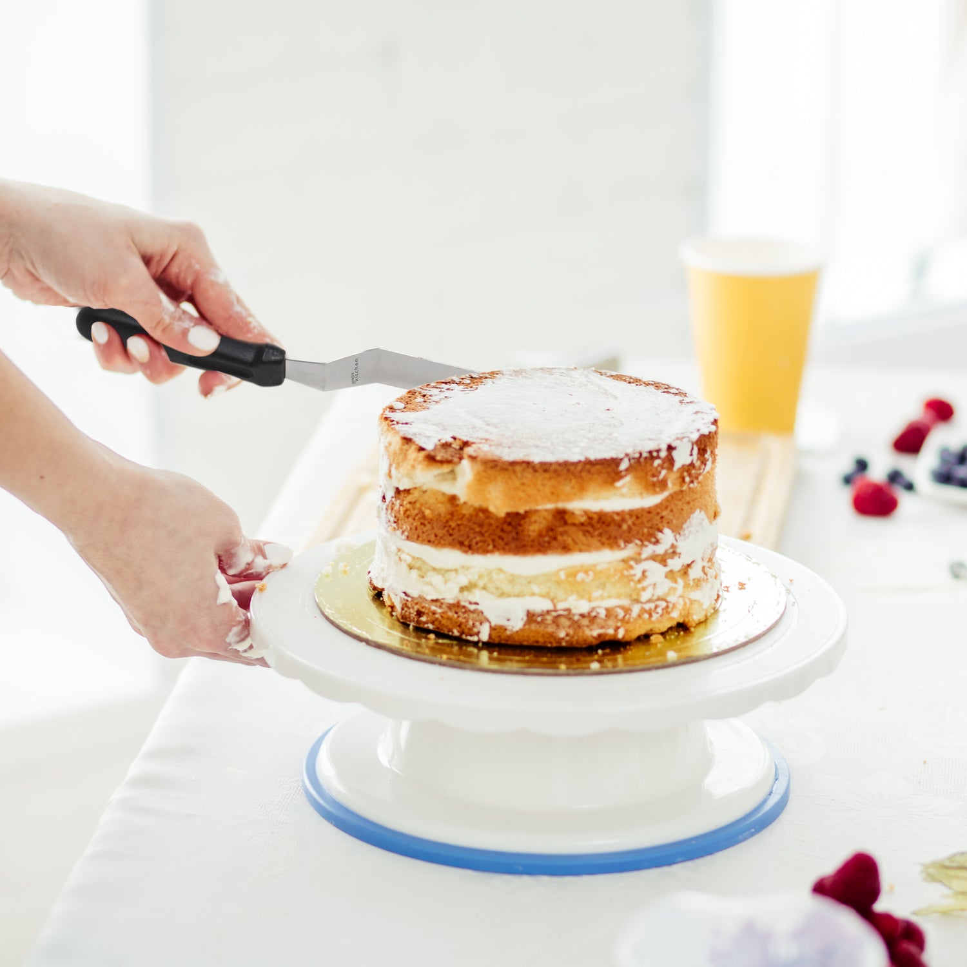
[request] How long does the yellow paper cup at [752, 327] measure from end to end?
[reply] 133 millimeters.
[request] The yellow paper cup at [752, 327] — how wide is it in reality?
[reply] 81 millimeters.
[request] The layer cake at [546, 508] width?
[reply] 138 millimeters.
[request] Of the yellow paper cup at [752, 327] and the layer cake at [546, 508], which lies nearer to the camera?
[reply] The layer cake.
